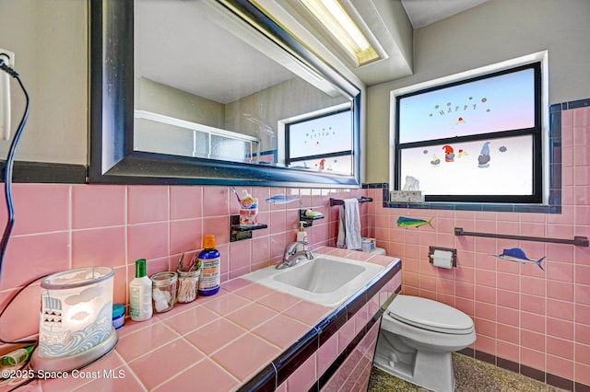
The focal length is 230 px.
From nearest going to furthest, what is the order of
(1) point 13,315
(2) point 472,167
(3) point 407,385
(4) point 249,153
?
(1) point 13,315, (4) point 249,153, (3) point 407,385, (2) point 472,167

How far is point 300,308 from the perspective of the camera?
691mm

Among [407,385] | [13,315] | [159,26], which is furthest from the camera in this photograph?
[407,385]

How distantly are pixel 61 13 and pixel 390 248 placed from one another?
6.94 feet

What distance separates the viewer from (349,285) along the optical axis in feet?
2.85

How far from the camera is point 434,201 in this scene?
5.90 feet

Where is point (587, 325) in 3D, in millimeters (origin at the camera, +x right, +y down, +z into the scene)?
(1622, 718, 1273)

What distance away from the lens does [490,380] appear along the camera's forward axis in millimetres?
1404

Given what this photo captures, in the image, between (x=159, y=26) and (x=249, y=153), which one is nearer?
(x=159, y=26)

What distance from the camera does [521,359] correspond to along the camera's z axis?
1.44 m

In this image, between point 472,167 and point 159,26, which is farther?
point 472,167

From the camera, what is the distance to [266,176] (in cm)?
108

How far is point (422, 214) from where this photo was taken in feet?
5.83

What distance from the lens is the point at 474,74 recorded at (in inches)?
65.9

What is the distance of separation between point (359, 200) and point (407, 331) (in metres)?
0.91

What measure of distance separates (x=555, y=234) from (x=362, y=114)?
1.46m

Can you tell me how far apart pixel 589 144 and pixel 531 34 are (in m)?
0.76

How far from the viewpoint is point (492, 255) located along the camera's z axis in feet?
5.04

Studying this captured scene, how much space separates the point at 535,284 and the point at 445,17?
6.38ft

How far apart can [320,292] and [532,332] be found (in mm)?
1397

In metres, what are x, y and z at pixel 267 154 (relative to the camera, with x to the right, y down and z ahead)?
(-0.13, -0.21, 1.13)

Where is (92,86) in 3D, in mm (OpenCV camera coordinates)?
(-509, -277, 578)
